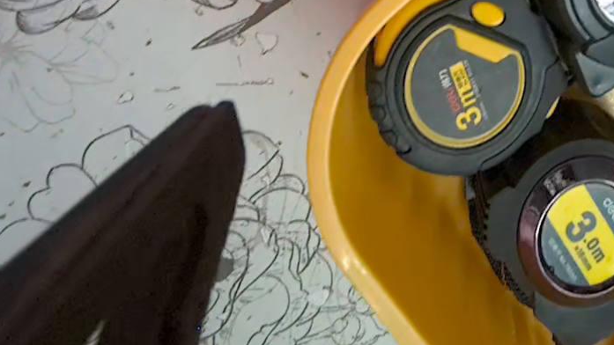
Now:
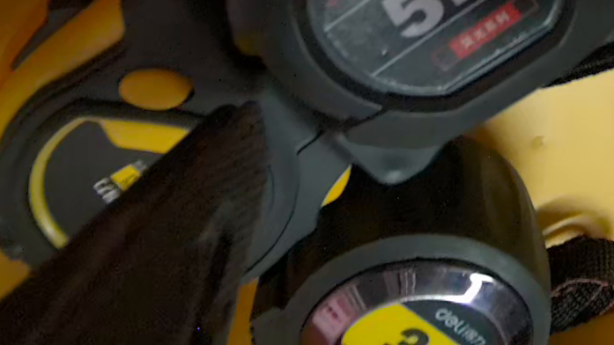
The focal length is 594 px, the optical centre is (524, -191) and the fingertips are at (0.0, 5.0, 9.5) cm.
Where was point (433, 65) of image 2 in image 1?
out of view
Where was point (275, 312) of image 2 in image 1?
[508, 188]
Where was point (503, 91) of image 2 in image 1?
out of view
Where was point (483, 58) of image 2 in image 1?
out of view
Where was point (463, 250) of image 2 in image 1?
out of view
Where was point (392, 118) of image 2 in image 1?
[611, 41]
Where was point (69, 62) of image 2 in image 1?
out of view
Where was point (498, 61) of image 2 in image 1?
out of view
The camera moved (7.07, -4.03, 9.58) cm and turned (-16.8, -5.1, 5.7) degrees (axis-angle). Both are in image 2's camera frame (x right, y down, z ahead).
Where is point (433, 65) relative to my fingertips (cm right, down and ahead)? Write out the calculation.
In image 1: out of view, so can't triangulate
Depth ~ 9.8 cm
Right of the camera ~ -1.5 cm
Down from the camera ~ 4.0 cm
Offset = (right, down, depth) - fingertips = (-1.5, 4.0, 9.8) - (0.0, 5.0, 9.5) = (-1.5, -1.0, 0.3) cm
Between the fingers? maybe
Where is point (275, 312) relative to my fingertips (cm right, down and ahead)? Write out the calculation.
In image 1: (508, 188)
Lens distortion: small
Without the rotation = (508, 188) rotated by (16.8, 5.1, -5.7) degrees = (585, -25)
Shift in y = -25 - 312 = -337 px
Pixels from centre = -25 - (-191) = 166 px
Depth = (focal length * move down - pixels from centre * move ahead) / shift = (594 * (-4.03) - 166 * 9.58) / (-337) = (-2393.82 - 1590.28) / (-337) = -3984.1 / (-337) = 11.8 cm
Right of the camera ~ -5.0 cm
Down from the camera ~ 9.4 cm
Offset = (right, down, depth) - fingertips = (-5.0, 9.4, 11.8) - (0.0, 5.0, 9.5) = (-5.0, 4.4, 2.3) cm
Between the fingers? no
